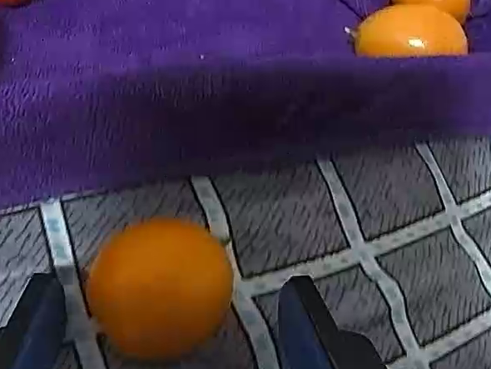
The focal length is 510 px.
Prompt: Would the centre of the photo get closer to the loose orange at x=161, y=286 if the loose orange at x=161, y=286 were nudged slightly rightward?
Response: yes

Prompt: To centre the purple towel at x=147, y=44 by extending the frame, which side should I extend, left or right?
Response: left

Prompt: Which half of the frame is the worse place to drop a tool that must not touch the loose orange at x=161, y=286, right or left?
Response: left

